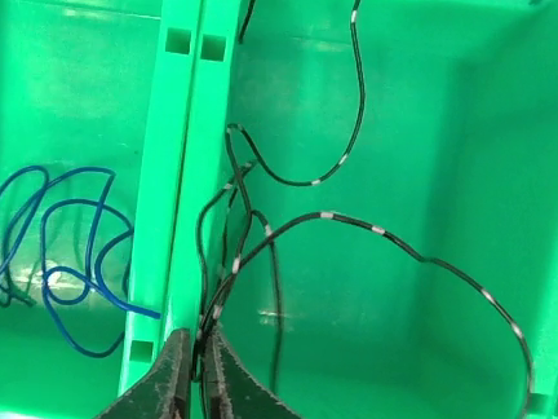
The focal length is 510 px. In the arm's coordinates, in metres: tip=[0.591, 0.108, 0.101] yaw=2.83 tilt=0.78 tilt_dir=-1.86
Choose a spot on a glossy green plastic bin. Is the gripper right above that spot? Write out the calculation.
Glossy green plastic bin: pixel (486, 157)
Spot straight below the gripper: (196, 342)
Gap right in the image ≈ 0.110 m
Gap up in the image ≈ 0.061 m
Image right, in the arm's axes = (cos(yaw), sin(yaw)) = (cos(2.83), sin(2.83)) = (-0.952, 0.307)
Image up, in the arm's axes = (-sin(yaw), cos(yaw)) = (-0.307, -0.952)
Move = gap right × image right + gap up × image up = 0.110 × (-0.952, 0.307) + 0.061 × (-0.307, -0.952) = (-0.123, -0.024) m
Target = tip + move = (0.591, 0.108) + (-0.123, -0.024) = (0.468, 0.084) m
Distance to move = √((-0.123)² + (-0.024)²) = 0.125 m
Lined up (within 0.02 m)? 0.125 ≥ 0.02, so no
